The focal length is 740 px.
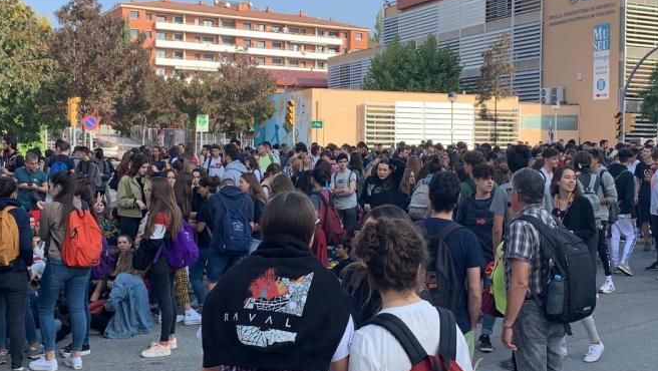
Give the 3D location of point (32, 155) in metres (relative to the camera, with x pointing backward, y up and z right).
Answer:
(-10.75, 0.43, -4.26)

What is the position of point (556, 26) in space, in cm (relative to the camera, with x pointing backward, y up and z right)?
(-4442, 968, 1384)

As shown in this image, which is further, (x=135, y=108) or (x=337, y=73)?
(x=337, y=73)

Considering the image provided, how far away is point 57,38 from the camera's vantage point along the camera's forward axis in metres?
32.0

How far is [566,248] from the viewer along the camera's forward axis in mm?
4242

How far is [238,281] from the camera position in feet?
8.94

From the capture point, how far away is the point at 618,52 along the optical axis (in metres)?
40.8

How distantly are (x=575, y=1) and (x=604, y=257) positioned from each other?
37046 mm

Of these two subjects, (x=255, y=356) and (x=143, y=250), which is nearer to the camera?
(x=255, y=356)

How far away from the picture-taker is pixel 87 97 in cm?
3226

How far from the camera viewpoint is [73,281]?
6588 mm

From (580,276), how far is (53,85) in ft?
100

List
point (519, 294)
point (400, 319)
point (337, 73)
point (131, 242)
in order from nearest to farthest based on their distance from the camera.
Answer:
point (400, 319), point (519, 294), point (131, 242), point (337, 73)

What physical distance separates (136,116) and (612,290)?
31.5 meters

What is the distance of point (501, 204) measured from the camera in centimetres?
642

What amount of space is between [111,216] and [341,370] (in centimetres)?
799

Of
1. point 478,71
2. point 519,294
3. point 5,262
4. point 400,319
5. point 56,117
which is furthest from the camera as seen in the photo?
point 478,71

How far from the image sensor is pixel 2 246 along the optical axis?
5.86 meters

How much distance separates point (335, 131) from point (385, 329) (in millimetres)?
35157

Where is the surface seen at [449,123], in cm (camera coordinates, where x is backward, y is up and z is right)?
(-3861, 324, 636)

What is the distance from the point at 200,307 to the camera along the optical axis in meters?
8.71

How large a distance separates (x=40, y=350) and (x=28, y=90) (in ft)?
74.0

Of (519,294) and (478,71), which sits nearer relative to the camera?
(519,294)
